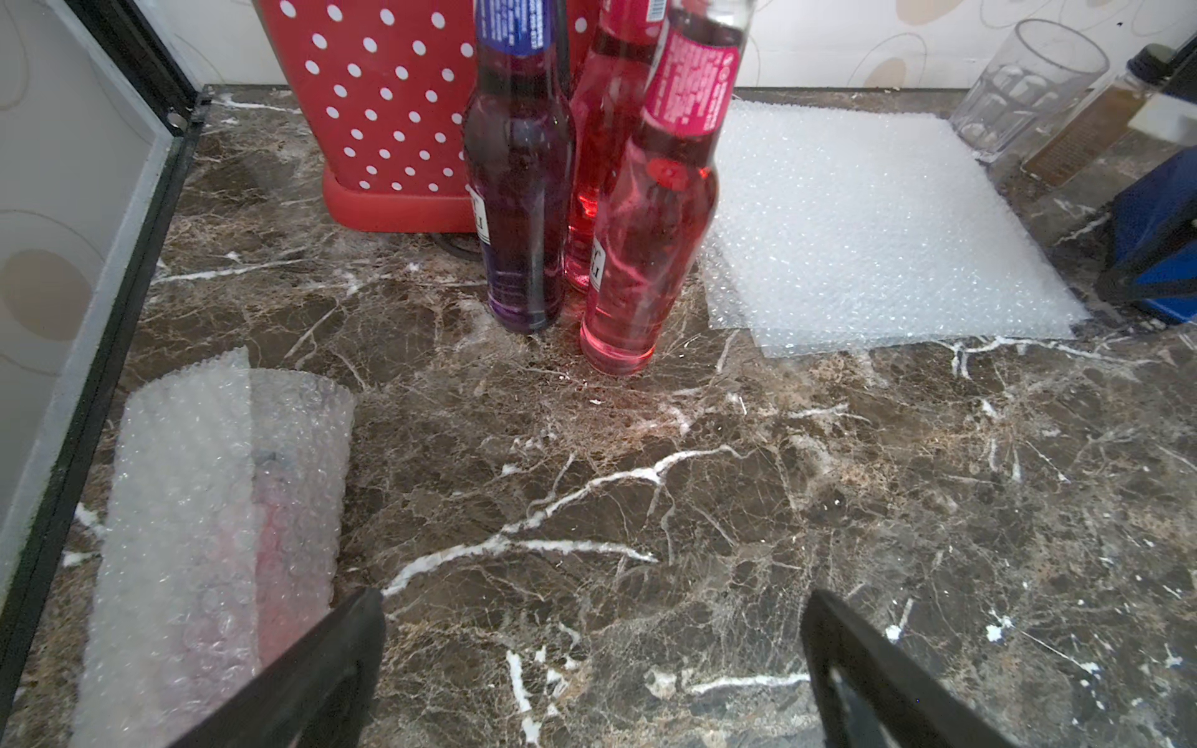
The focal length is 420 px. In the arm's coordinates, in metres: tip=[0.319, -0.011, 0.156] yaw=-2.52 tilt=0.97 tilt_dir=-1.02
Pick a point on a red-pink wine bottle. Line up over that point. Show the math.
Red-pink wine bottle: pixel (613, 81)
Where the gripper would land: (567, 613)
Error right in the image ≈ 0.012 m
Error up in the image ≈ 0.207 m
Image right, in the arm's axes = (cos(yaw), sin(yaw)) = (cos(-2.52), sin(-2.52)) = (-0.813, -0.582)
Image up, in the arm's axes = (-sin(yaw), cos(yaw)) = (0.582, -0.813)
Move = error right · image right + error up · image up = 0.012 · (-0.813, -0.582) + 0.207 · (0.582, -0.813) = (0.111, -0.175) m
Goal = tip + move = (0.319, -0.011) + (0.111, -0.175) = (0.430, -0.186) m
Distance to move = √(0.111² + (-0.175)²) = 0.207 m
Lined up before the move (within 0.02 m)? 0.207 ≥ 0.02, so no
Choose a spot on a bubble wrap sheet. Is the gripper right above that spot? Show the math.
Bubble wrap sheet: pixel (214, 585)
Where the gripper would land: (567, 613)
Error right in the image ≈ -0.143 m
Error up in the image ≈ 0.010 m
Image right, in the arm's axes = (cos(yaw), sin(yaw)) = (cos(-2.52), sin(-2.52)) = (-0.813, -0.582)
Image up, in the arm's axes = (-sin(yaw), cos(yaw)) = (0.582, -0.813)
Move = error right · image right + error up · image up = -0.143 · (-0.813, -0.582) + 0.010 · (0.582, -0.813) = (0.122, 0.075) m
Goal = tip + move = (0.319, -0.011) + (0.122, 0.075) = (0.441, 0.064) m
Distance to move = √(0.122² + 0.075²) = 0.143 m
Lined up (within 0.02 m)? 0.143 ≥ 0.02, so no
